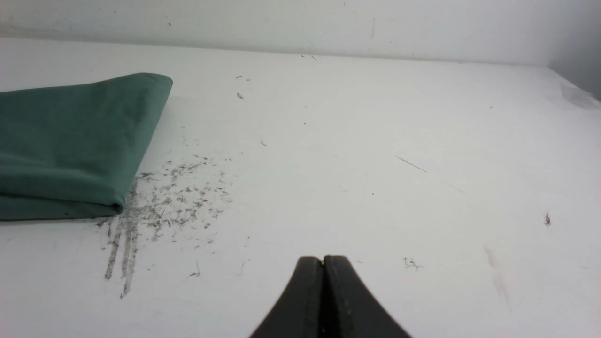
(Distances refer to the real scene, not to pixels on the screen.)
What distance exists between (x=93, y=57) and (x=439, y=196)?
56.3cm

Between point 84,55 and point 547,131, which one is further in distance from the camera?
point 84,55

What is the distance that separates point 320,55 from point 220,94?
9.08 inches

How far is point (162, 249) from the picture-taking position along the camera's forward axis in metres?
0.329

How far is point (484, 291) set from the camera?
31.0 centimetres

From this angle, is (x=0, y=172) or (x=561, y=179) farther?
(x=561, y=179)

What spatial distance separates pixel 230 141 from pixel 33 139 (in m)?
0.191

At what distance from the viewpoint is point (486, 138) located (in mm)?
509

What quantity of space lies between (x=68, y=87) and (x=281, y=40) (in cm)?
35.1

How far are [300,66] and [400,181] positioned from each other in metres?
0.341

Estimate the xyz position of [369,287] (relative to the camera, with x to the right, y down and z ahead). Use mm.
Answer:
(43, 80, 308)

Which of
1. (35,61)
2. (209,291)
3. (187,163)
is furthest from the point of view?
(35,61)

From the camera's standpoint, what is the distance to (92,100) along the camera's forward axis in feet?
1.530

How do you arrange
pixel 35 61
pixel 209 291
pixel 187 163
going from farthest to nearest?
pixel 35 61 > pixel 187 163 > pixel 209 291

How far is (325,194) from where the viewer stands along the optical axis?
1.308 feet

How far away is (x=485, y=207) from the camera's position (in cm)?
39.6

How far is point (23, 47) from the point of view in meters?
0.684

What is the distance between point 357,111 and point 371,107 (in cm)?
2.8

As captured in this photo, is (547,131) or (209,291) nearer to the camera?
(209,291)

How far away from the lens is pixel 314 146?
0.474 meters

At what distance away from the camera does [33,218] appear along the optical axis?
34.4 centimetres

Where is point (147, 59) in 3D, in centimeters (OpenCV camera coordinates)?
(-25.6, -18.5, 67.5)

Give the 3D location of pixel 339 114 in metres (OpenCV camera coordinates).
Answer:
(0.039, -0.080, 0.545)
